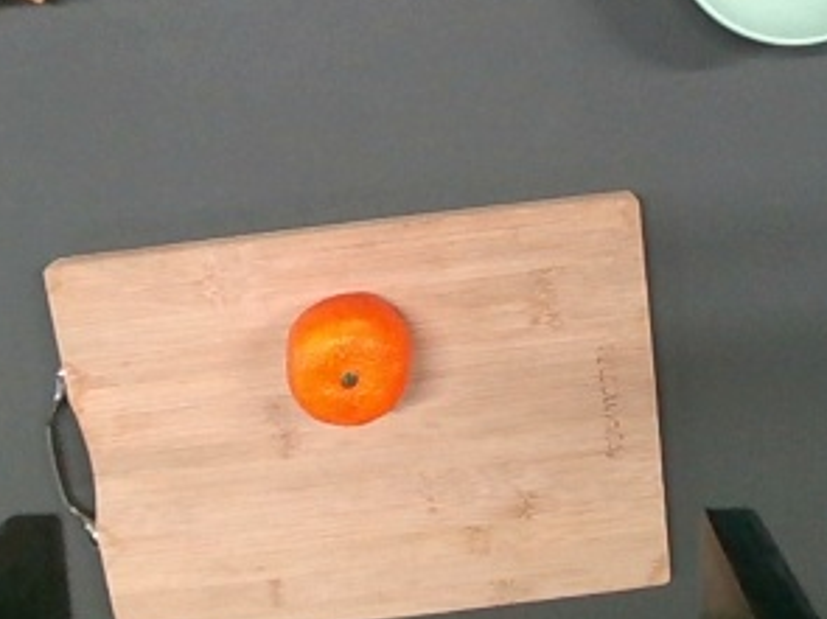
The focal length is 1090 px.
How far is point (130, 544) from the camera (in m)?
0.63
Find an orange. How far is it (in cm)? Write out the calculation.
Pixel: (351, 340)
Edges: (349, 292), (349, 424)
Apparent span = 424 - 292 = 132 px
Physical span ≈ 6.9 cm
Depth = focal length · physical span / apparent span = 1090 · 6.9 / 132 = 57.0 cm
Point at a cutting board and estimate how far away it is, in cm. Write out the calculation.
Pixel: (253, 516)
Edges: (92, 454), (654, 387)
Apparent span = √((654 - 92)² + (454 - 387)²) = 566 px
Physical span ≈ 32.4 cm
Depth = focal length · physical span / apparent span = 1090 · 32.4 / 566 = 62.4 cm
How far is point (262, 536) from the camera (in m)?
0.63
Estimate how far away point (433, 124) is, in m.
0.60
